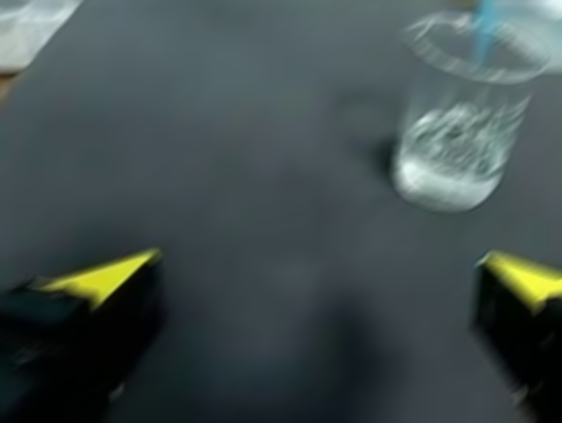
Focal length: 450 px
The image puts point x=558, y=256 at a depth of 7.6 inches.
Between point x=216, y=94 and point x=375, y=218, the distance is 5.7 inches.
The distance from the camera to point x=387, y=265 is 7.7 inches.
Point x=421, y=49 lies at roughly 7.1 inches from the camera.
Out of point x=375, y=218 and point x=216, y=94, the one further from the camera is point x=216, y=94.
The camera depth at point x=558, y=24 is 11.9 inches.
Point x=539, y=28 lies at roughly 12.4 inches from the camera.
